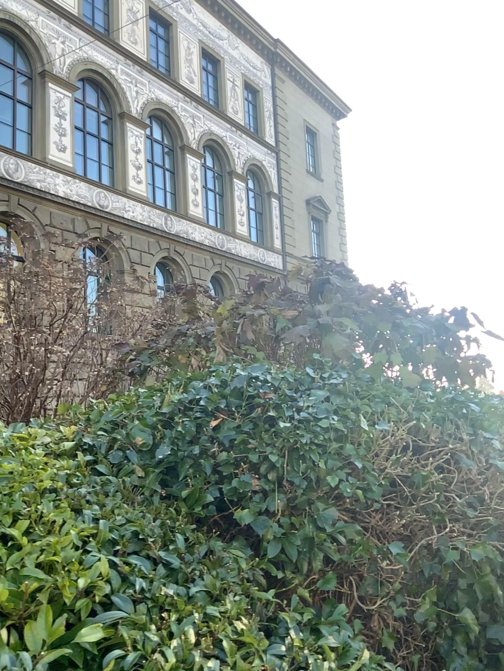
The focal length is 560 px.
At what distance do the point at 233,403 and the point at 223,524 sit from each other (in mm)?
426

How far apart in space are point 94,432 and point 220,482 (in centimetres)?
48

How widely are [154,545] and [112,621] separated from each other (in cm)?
32

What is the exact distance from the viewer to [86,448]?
1898 mm

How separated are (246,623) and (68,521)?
51 centimetres

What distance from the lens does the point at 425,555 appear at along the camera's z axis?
6.37 feet

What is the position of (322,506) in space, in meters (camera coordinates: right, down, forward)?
(0.24, 0.58, 1.82)

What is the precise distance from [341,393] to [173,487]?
2.57ft

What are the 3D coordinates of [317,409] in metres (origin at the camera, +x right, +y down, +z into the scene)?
(0.24, 0.29, 2.00)

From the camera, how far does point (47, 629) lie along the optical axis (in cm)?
109

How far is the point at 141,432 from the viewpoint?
6.32 feet

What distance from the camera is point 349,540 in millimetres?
1815

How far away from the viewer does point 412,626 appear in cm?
189

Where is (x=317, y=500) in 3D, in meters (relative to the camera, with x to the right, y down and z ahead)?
(0.22, 0.57, 1.85)

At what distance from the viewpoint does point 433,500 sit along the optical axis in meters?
2.06

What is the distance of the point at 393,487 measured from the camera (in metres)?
2.08

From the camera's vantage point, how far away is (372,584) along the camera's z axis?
190cm
